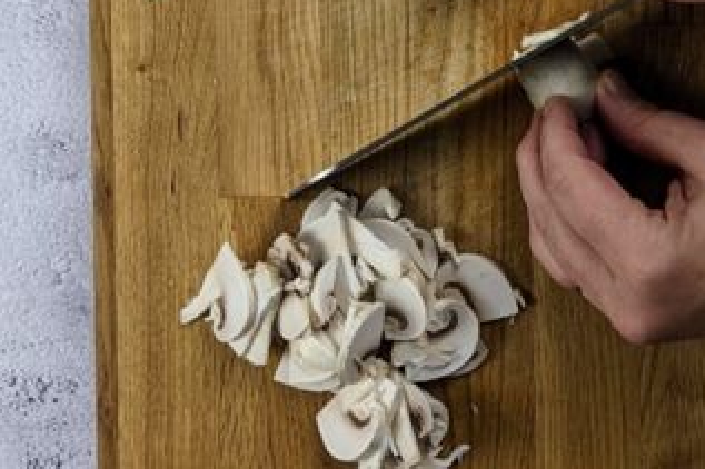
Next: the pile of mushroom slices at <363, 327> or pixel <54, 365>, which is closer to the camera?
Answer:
the pile of mushroom slices at <363, 327>
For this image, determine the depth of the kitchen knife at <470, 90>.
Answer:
99 cm
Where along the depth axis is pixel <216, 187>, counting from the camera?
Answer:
102 cm
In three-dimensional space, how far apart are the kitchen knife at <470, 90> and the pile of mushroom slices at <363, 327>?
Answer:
12 cm
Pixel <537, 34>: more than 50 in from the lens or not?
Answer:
no
